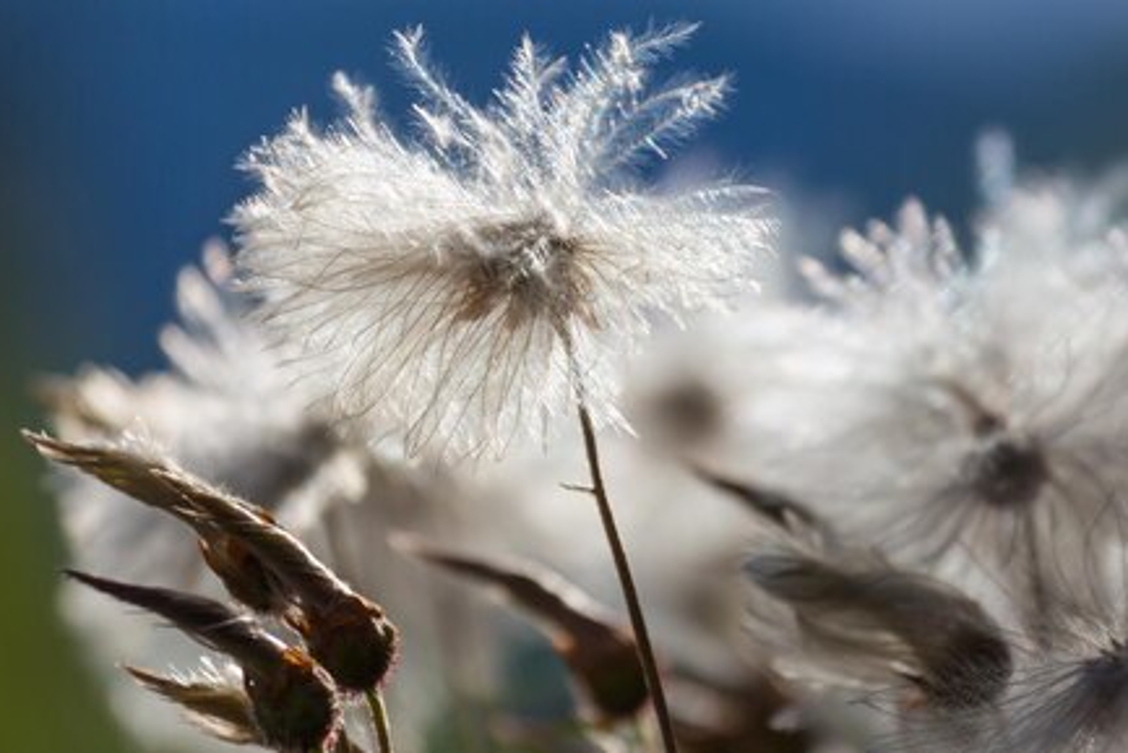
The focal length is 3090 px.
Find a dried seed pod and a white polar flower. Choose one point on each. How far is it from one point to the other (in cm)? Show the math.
Dried seed pod: at (251, 558), depth ≈ 17.4 cm
White polar flower: at (491, 246), depth ≈ 18.9 cm
Gap in the image plane ≈ 2.2 cm
Depth gap = 18.9 - 17.4 = 1.5 cm
Straight-line distance = sqrt(gap in the image plane^2 + depth gap^2) = sqrt(2.2^2 + 1.5^2) = 2.7 cm
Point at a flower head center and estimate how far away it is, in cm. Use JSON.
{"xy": [524, 274], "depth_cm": 18.9}
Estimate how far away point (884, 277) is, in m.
0.220
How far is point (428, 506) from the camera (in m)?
0.245
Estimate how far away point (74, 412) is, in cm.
21.4
